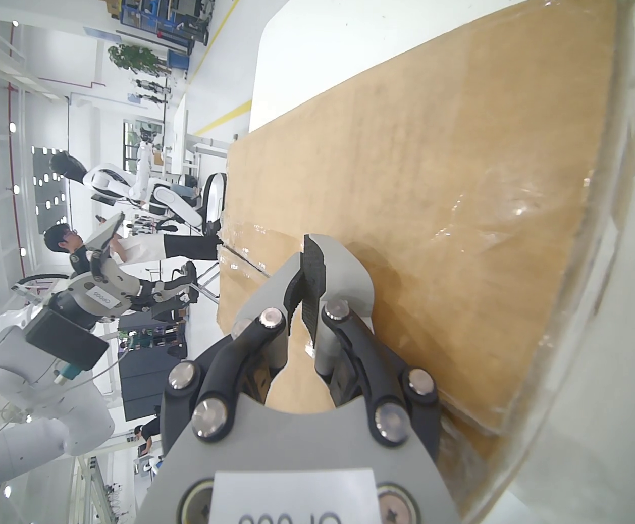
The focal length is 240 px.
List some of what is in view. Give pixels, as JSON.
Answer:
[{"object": "cardboard", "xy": [422, 173]}, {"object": "white label", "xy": [290, 502]}]

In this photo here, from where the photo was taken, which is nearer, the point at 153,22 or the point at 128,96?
the point at 153,22

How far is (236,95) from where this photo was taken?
8.161 ft

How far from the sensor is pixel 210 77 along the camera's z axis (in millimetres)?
3406

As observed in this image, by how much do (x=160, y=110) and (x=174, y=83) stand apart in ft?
3.909

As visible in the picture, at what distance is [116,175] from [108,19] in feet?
18.458

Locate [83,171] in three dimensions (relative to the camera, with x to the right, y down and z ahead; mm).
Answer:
(-1777, -678, 1632)

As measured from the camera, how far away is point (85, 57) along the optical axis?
4879 mm

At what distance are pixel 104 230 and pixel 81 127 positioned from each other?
8623 mm

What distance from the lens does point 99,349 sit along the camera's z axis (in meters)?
0.228

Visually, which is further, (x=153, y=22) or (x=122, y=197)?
(x=153, y=22)

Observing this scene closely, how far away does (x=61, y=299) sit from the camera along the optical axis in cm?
26.8

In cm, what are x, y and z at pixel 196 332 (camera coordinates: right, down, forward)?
(-232.8, 133.2, 452.3)

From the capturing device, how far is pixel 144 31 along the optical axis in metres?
4.261

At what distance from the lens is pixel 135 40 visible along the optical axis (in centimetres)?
436.1

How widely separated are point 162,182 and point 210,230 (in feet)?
1.858

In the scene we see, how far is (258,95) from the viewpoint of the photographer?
1.995ft
